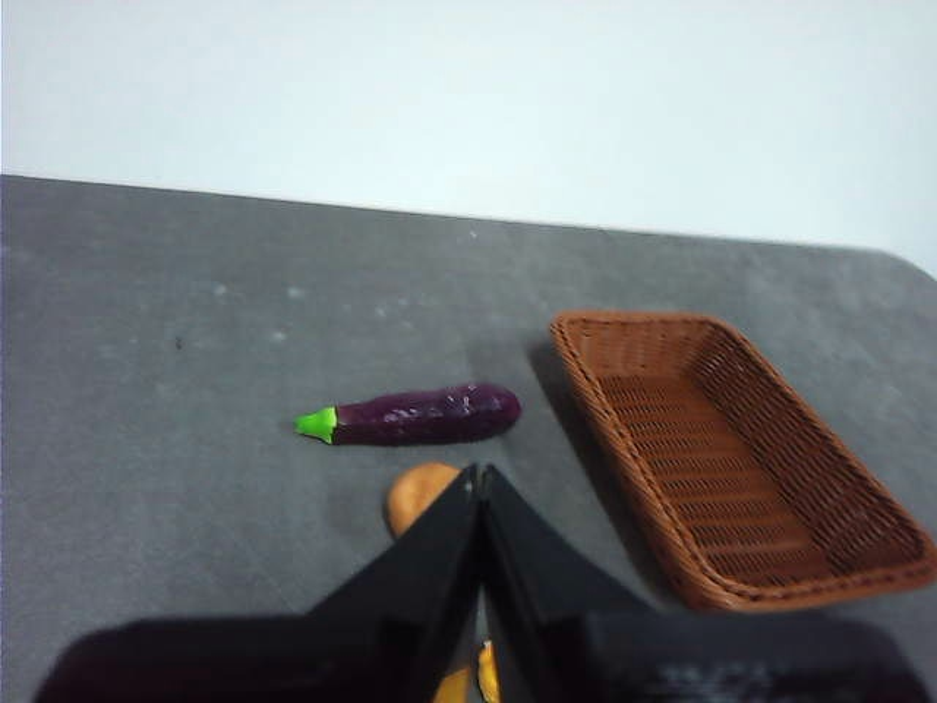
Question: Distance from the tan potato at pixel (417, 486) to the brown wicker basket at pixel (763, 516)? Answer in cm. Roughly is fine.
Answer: Estimated: 28 centimetres.

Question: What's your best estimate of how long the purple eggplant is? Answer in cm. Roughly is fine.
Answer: 17 centimetres or so.

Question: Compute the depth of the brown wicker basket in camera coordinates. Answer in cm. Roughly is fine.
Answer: It's 52 centimetres away.

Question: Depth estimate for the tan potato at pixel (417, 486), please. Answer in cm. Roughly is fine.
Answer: 41 centimetres from the camera.

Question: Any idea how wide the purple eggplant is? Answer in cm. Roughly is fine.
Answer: I'd put it at 4 centimetres.

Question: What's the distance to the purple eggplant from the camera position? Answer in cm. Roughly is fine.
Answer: Roughly 50 centimetres.

